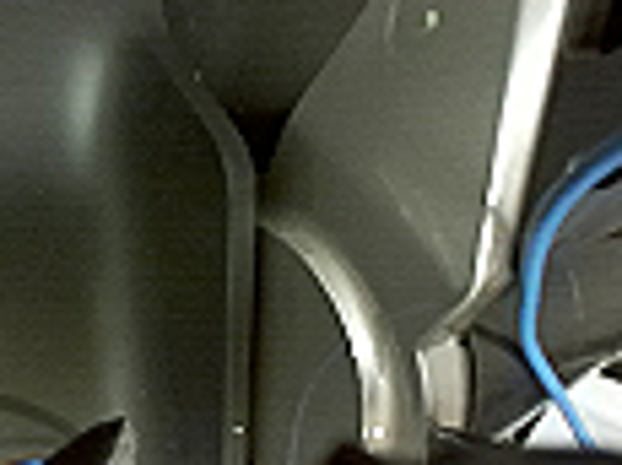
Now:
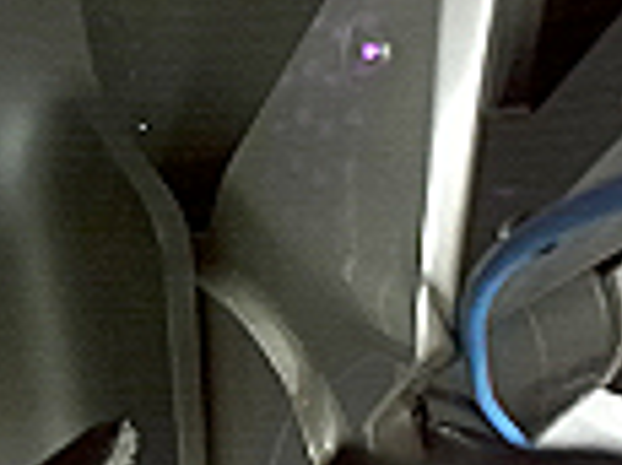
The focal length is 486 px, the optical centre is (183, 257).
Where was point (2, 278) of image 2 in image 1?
[67, 208]
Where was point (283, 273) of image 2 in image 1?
[344, 210]
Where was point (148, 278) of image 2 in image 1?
[212, 212]
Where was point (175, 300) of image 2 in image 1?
[237, 233]
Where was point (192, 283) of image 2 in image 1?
[251, 220]
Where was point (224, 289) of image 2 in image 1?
[284, 226]
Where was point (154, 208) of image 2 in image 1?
[222, 144]
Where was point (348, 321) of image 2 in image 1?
[405, 256]
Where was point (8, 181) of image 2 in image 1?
[77, 114]
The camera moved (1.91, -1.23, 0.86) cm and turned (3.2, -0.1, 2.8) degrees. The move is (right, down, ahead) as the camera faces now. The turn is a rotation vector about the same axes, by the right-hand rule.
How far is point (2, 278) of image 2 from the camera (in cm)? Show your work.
In image 1: (67, 208)
Lens distortion: small
Corrected for the turn = (67, 208) rotated by (-3.2, 0.1, -2.8) degrees = (67, 241)
Shift in x = 67 - 2 = 65 px
Pixels from centre = 67 - 183 = -116 px
Depth = (focal length * move right - pixels from centre * move ahead) / shift = (486 * 1.91 - (-116) * 0.86) / 65 = (928.26 - (-99.76)) / 65 = 1028.02 / 65 = 15.8 cm
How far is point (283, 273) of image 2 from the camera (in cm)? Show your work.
In image 1: (344, 210)
Lens distortion: small
Corrected for the turn = (344, 210) rotated by (-3.2, 0.1, -2.8) degrees = (342, 229)
Shift in x = 342 - 283 = 59 px
Pixels from centre = 342 - 183 = 159 px
Depth = (focal length * move right - pixels from centre * move ahead) / shift = (486 * 1.91 - 159 * 0.86) / 59 = (928.26 - 136.74) / 59 = 791.52 / 59 = 13.4 cm
